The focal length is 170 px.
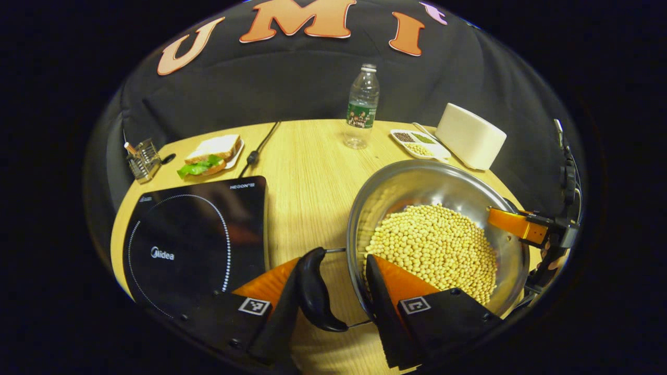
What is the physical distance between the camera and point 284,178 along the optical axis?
11.18 inches

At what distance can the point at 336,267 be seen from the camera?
17.6 cm

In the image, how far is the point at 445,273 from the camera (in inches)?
5.81

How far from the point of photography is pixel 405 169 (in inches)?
8.01

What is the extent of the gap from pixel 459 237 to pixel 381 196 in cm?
14.9

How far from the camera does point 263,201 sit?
0.587ft

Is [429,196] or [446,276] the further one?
[429,196]

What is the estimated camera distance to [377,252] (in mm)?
177

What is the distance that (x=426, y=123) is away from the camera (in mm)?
667

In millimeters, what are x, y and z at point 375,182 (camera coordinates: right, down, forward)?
(48, -11, 181)

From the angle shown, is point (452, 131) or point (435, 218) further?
point (452, 131)

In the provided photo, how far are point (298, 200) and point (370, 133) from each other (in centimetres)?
24.7

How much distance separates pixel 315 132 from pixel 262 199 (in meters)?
0.329

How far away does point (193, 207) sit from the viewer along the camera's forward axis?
0.506ft

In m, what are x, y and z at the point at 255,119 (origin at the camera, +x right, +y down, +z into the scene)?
(-0.285, -0.298, 0.513)

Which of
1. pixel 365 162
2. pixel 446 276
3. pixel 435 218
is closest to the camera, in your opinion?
pixel 446 276

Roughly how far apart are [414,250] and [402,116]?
67.3 cm

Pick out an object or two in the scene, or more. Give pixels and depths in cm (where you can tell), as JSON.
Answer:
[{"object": "small wire holder", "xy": [139, 160]}, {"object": "sandwich", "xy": [211, 155], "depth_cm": 25.3}, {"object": "clear plastic water bottle", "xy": [361, 107]}, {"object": "wooden table", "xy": [307, 172], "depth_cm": 30.3}]
